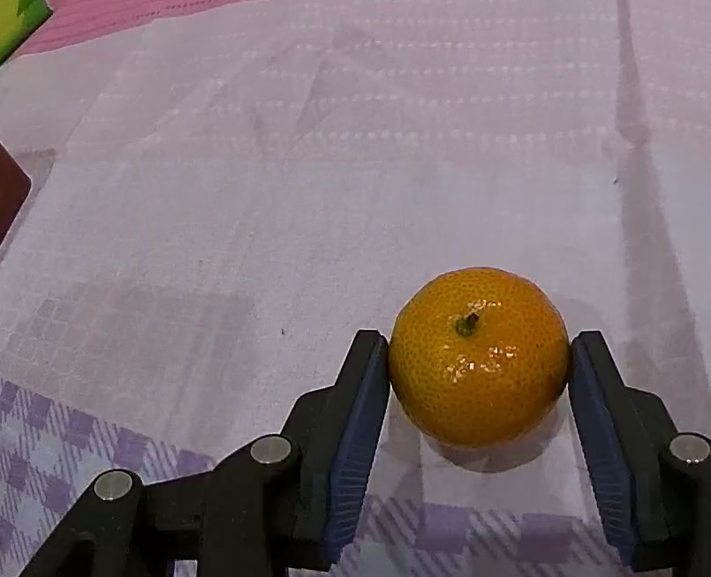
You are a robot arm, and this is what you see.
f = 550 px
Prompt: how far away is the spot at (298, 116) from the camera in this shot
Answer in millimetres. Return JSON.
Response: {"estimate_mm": 218}

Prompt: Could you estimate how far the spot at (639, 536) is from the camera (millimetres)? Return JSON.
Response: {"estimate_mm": 63}

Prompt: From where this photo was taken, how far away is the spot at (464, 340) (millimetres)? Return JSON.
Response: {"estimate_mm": 104}

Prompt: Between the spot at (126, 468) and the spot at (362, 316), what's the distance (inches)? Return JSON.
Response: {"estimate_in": 3.7}

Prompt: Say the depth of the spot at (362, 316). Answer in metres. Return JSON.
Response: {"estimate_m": 0.162}

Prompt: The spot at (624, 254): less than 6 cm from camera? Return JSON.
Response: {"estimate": false}

